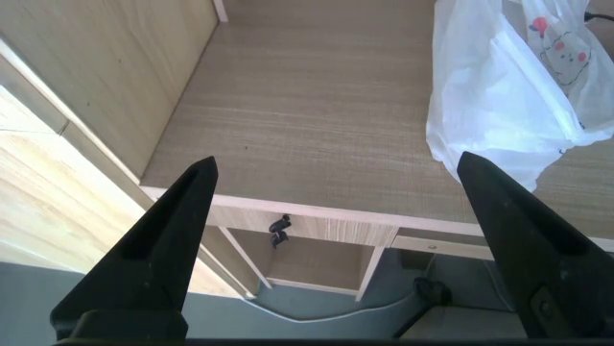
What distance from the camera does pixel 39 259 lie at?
0.817 m

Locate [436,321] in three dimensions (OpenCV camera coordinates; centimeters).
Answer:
(38.5, 41.6, 93.1)

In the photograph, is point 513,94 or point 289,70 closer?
point 513,94

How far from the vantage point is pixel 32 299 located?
109.0 cm

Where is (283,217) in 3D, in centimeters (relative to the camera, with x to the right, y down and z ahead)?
(-2.9, 4.7, 40.5)

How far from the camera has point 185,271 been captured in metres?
0.099

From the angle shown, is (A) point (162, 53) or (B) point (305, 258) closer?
(A) point (162, 53)

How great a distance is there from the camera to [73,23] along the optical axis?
0.899ft

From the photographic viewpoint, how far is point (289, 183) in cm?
37.2

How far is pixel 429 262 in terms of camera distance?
1.024 meters

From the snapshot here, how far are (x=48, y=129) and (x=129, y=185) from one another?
116mm

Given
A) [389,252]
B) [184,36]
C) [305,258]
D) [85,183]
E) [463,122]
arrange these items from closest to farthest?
1. [463,122]
2. [85,183]
3. [184,36]
4. [305,258]
5. [389,252]

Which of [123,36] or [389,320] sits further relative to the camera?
[389,320]

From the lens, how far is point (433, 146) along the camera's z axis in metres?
0.372

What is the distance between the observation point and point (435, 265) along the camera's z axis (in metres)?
1.018

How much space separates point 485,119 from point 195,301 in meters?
0.991

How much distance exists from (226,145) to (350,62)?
0.228 m

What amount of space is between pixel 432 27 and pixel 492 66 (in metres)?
0.285

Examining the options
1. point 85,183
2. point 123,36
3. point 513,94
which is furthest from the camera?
point 85,183

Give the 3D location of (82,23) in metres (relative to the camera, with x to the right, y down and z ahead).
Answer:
(-0.203, -0.143, 0.283)

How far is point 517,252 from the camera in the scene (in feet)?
0.297

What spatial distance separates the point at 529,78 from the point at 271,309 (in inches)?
36.17

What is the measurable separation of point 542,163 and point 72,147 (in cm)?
45.2
